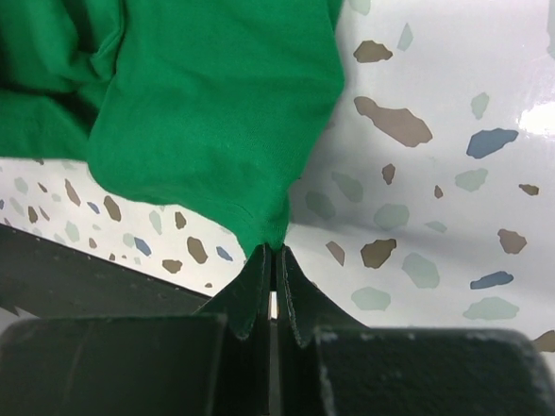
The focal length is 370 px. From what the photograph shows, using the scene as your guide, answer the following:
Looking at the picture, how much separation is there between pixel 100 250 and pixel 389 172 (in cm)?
22.8

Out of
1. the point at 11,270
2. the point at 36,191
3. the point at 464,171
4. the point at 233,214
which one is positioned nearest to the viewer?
the point at 464,171

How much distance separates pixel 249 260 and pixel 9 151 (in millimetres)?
167

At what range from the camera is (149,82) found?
0.171m

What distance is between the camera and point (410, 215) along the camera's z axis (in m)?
0.152

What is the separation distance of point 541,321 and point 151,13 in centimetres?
20.8

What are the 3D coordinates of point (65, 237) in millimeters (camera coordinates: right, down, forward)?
(-172, 24, 298)

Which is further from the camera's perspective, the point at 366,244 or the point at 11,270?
the point at 11,270

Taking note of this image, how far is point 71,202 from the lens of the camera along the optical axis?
270 mm

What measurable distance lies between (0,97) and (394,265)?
0.219 meters

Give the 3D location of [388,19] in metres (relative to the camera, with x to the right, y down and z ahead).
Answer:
(0.037, -0.064, 0.124)

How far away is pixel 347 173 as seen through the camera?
0.514 feet

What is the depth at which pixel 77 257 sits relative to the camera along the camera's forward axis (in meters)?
0.299

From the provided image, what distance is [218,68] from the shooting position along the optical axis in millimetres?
157

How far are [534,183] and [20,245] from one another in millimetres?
395

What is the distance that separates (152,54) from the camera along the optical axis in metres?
0.170

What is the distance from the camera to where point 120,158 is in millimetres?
165

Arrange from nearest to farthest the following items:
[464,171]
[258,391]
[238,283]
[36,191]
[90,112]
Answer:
[258,391], [238,283], [464,171], [90,112], [36,191]

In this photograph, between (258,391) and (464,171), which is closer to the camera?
(258,391)

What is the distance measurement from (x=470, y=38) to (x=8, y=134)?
0.221 m

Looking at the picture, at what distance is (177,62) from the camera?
16.6cm

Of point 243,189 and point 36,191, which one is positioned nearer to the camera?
point 243,189

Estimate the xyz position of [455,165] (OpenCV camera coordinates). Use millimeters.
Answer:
(65, -16, 135)
